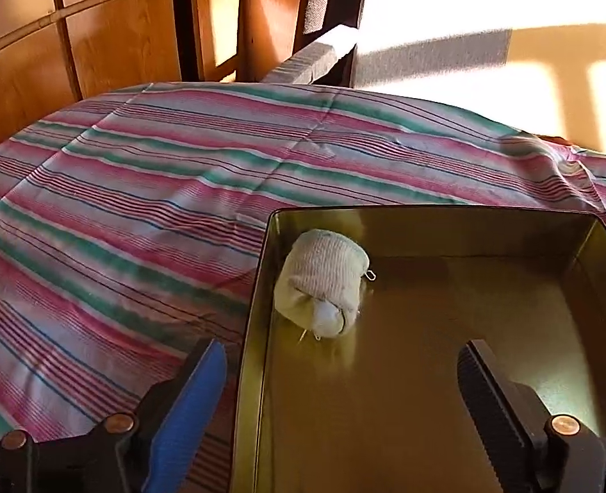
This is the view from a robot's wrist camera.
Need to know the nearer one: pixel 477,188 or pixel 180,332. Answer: pixel 180,332
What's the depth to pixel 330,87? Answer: 494 millimetres
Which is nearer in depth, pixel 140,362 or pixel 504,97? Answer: pixel 140,362
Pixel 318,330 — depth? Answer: 243 millimetres
